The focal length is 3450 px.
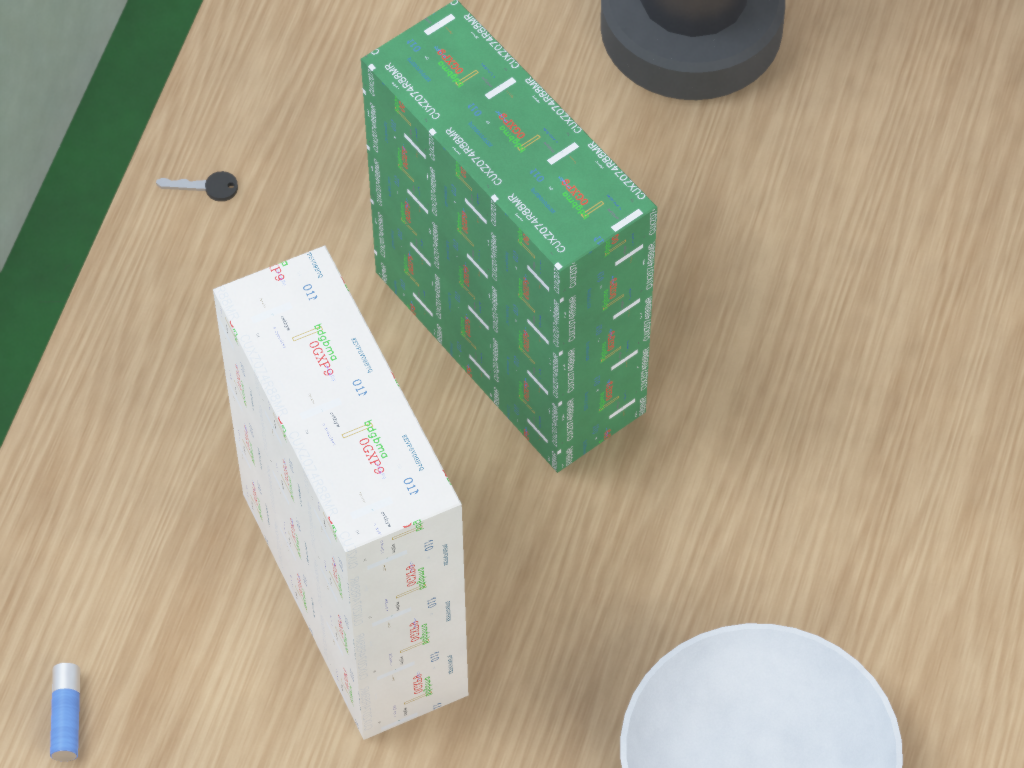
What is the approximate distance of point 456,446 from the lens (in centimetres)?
186.9

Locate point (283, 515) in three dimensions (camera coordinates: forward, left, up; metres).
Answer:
(1.743, 0.116, -0.066)

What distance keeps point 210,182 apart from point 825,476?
1.277ft

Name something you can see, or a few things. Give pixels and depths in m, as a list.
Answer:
- key (210,185): 1.952 m
- box (346,490): 1.617 m

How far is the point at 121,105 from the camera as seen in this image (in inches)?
109.92

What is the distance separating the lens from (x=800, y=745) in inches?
69.79

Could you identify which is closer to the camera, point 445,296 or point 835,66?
point 445,296

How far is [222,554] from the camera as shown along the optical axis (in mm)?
1835

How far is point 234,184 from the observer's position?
1.953 meters

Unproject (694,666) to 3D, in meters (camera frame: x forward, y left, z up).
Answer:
(1.772, -0.094, -0.145)

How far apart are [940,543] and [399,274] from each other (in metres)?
0.329

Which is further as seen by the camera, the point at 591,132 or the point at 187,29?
the point at 187,29

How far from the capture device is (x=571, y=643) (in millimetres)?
1808

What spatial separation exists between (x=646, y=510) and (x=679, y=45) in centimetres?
28.5

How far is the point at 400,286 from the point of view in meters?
1.903

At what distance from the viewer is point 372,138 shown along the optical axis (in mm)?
1805

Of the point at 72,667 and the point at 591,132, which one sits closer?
the point at 72,667

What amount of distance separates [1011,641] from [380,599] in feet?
1.179
